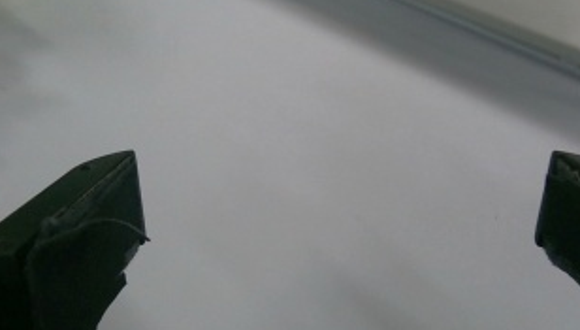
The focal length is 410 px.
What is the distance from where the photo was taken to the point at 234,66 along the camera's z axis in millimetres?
243

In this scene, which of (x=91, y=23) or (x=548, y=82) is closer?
(x=548, y=82)

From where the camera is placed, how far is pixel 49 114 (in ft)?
0.782

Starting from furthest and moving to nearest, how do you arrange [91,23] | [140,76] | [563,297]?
1. [91,23]
2. [140,76]
3. [563,297]

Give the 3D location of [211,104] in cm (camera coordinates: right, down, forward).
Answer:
(-4.4, -3.4, 22.9)

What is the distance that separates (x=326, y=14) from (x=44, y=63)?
0.604 feet

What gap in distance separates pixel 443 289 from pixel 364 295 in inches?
1.24

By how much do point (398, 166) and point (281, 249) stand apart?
68mm

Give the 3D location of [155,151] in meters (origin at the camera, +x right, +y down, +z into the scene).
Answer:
(-0.070, -0.007, 0.217)

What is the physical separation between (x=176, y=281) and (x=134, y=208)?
10.5 centimetres

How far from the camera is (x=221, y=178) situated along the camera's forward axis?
20.4 centimetres

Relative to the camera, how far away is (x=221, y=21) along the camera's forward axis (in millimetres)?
267

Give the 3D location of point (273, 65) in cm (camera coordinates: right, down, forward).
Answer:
(-0.9, -5.9, 24.0)

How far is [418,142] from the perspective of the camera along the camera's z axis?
0.201 m

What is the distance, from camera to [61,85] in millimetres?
250

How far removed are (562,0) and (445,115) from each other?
0.333ft

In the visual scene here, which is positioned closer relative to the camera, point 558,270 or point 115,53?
point 558,270

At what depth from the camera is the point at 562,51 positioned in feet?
0.678

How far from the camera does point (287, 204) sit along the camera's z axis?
0.630ft

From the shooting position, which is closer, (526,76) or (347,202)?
(347,202)

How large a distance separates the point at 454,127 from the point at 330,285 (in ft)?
0.331

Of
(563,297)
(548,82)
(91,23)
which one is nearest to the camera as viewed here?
(563,297)

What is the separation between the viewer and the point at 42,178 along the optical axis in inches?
8.47
